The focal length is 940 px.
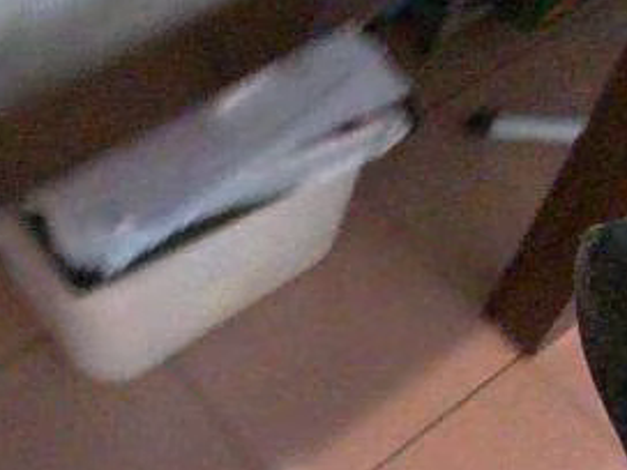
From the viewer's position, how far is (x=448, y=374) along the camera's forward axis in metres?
0.909

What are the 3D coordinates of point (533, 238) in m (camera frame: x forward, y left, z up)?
(0.835, -0.189, -0.002)

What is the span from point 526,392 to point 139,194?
17.41 inches

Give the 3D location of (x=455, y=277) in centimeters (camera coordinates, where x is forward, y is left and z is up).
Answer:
(96.6, -14.1, -4.2)

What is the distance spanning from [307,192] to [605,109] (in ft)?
0.787

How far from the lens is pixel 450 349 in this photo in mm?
923

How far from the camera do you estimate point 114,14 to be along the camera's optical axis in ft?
0.436

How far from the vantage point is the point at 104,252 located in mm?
645

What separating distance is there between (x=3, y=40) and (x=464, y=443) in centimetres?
80.0

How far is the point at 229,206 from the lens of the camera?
70.8cm

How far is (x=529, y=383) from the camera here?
35.96 inches

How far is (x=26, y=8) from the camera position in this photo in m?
0.125

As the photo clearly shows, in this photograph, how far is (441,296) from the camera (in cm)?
95.3

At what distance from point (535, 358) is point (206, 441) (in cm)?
32.6

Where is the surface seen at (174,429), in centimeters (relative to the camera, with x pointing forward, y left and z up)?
(84.8, 12.7, -17.6)

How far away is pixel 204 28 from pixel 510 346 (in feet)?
2.686

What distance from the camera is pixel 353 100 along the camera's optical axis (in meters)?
0.736
